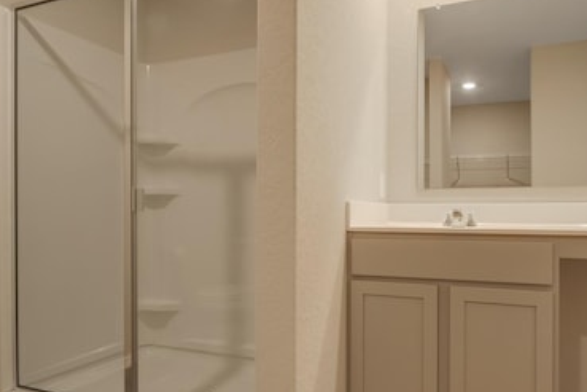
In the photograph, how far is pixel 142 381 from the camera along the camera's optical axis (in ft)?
6.43

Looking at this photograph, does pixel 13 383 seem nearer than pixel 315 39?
No

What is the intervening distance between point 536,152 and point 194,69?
6.33ft

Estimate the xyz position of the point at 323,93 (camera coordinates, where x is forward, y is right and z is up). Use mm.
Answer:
(1287, 112, 337)

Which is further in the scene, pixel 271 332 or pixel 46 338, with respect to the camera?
pixel 46 338

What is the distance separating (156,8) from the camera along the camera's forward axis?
2.35 metres

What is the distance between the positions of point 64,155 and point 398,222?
1817 millimetres

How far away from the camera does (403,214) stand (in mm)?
1913

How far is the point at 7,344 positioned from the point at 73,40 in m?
1.55

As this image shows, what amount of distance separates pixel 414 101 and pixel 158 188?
150 cm

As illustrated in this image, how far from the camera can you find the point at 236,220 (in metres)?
2.30

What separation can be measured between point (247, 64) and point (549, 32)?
156 cm

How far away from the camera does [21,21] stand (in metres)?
2.15

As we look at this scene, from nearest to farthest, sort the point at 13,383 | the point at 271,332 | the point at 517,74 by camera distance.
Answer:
the point at 271,332 < the point at 517,74 < the point at 13,383

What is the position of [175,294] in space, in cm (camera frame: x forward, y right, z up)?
(242, -66, -58)

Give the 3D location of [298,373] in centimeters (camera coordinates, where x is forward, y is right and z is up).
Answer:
(111, 2, -51)

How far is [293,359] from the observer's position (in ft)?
3.63

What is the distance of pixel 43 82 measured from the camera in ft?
7.30

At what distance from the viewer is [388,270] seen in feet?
4.61

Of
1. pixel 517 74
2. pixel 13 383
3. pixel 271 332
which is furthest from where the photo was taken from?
pixel 13 383

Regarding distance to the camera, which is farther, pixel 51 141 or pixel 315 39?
pixel 51 141

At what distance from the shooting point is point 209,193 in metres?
2.38

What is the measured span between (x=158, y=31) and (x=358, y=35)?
1329mm
